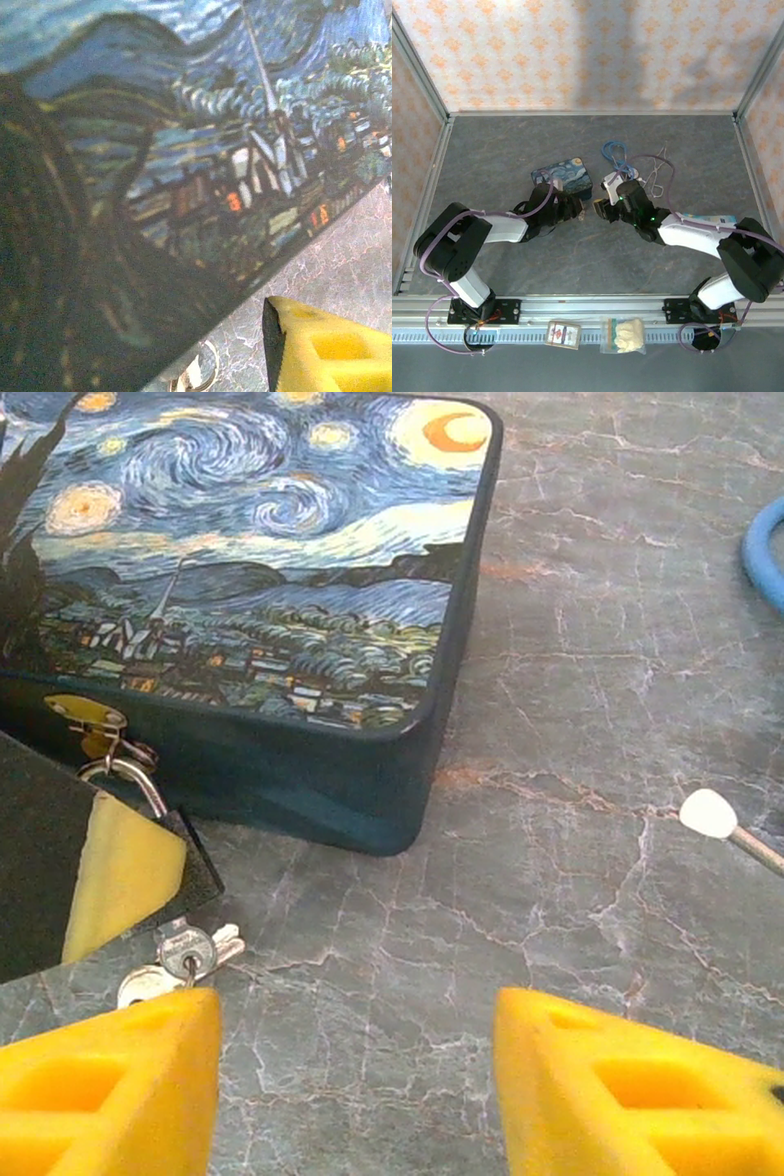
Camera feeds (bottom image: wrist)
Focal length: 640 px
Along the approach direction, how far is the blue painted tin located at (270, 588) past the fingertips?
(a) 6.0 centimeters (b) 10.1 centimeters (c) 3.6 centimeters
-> b
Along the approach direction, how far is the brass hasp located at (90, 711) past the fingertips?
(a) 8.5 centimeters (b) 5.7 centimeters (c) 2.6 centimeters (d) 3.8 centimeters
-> a
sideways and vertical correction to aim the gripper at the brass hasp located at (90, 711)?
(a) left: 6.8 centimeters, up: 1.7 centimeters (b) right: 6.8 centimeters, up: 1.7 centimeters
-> a
